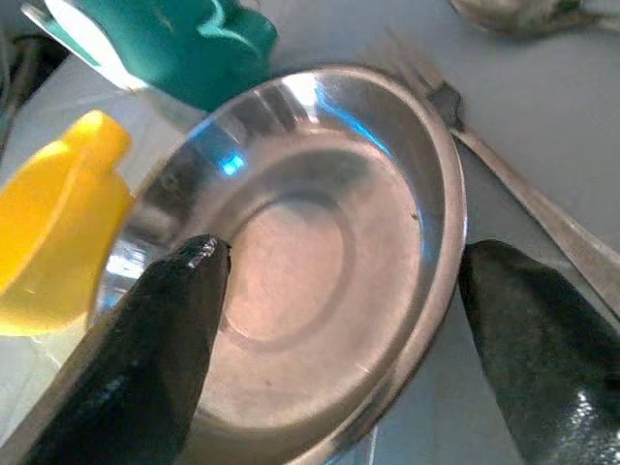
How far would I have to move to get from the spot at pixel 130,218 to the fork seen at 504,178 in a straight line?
~6.9 inches
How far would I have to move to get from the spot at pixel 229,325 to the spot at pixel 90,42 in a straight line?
~5.6 inches
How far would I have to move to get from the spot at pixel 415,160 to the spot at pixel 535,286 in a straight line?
~3.2 inches
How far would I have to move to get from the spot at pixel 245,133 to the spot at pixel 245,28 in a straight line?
~1.9 inches
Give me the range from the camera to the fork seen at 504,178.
5.2 inches or so.
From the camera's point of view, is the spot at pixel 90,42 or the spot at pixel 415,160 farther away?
The farther one is the spot at pixel 90,42.
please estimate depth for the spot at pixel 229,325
Roughly 6.6 inches from the viewpoint.
